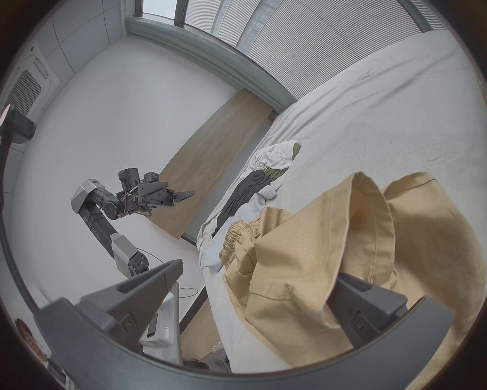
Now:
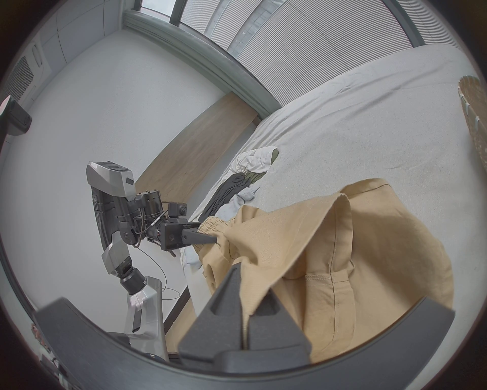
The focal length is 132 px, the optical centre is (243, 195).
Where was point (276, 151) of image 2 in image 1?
[297, 145]
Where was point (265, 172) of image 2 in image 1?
[286, 168]
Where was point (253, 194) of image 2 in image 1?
[275, 193]
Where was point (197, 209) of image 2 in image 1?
[215, 209]
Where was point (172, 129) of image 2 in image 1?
[186, 129]
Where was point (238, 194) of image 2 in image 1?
[259, 193]
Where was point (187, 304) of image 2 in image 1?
[205, 304]
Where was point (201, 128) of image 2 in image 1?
[216, 127]
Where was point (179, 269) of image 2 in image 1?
[198, 269]
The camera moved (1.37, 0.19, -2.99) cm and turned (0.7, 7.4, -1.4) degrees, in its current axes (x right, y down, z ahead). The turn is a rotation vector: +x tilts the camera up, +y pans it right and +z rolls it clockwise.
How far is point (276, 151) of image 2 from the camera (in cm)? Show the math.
Same point in image 1: (297, 145)
Lens distortion: too large to triangulate
Depth by eye ≈ 51.8 cm
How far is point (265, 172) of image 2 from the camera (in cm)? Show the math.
Same point in image 1: (286, 168)
Lens distortion: small
Without the rotation = (286, 168) rotated by (-0.7, -7.4, 1.4) degrees = (268, 171)
Shift in x = 268 - 265 = 3 px, too small to triangulate
Depth by eye ≈ 50.4 cm
